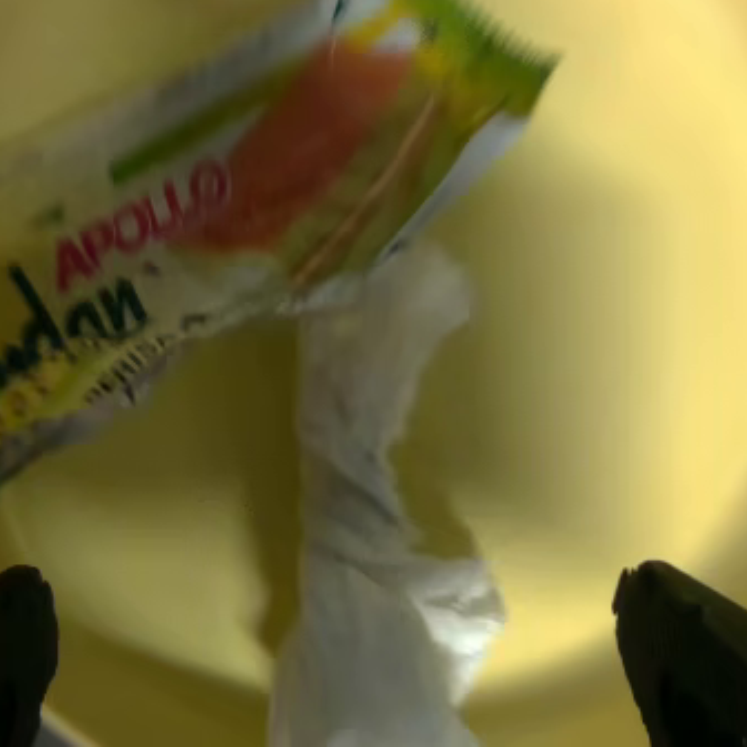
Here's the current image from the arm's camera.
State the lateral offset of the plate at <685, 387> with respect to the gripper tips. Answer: Right by 6.9 cm.
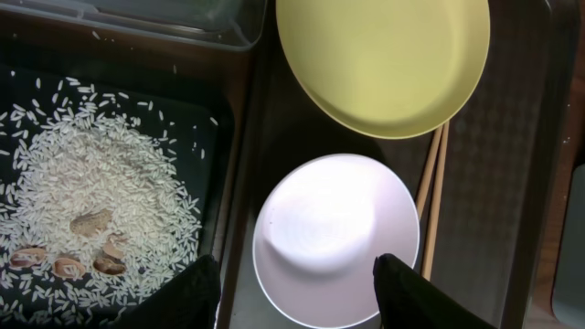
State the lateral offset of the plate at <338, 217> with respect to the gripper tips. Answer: Right by 3.7 cm.
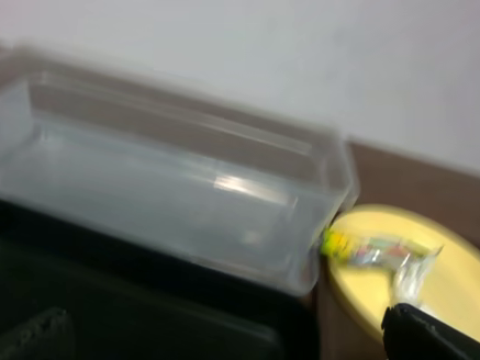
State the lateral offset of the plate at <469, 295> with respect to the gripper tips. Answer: Right by 23.6 cm.
